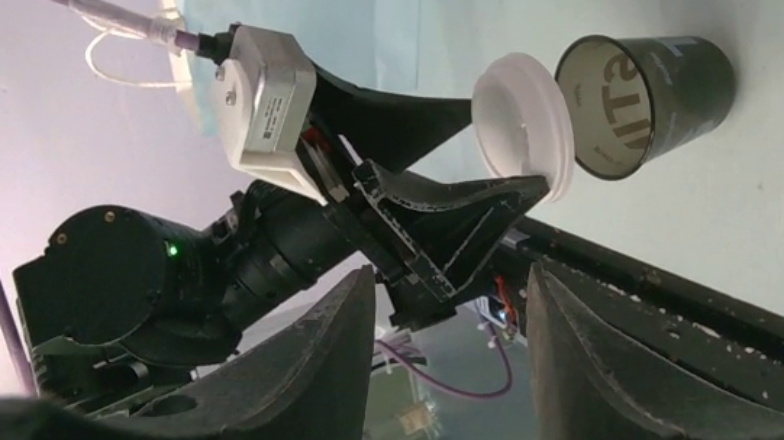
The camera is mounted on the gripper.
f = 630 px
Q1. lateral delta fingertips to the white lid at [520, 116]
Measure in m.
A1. Probably 0.038 meters to the right.

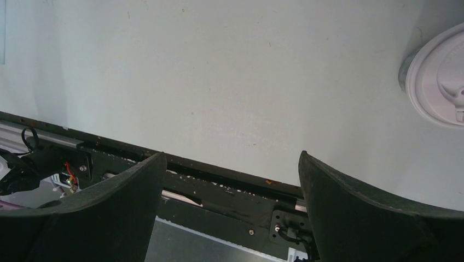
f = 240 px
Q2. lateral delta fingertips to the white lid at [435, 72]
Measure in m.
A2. Probably 0.170 meters to the right.

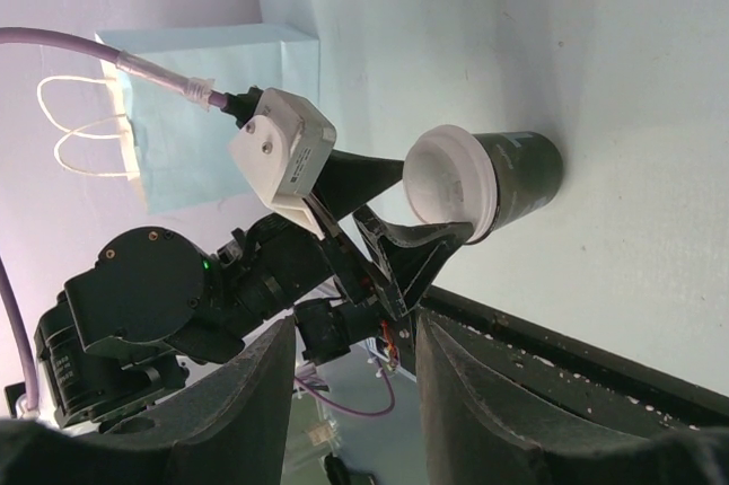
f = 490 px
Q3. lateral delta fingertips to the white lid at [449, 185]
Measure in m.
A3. Probably 0.069 meters to the right.

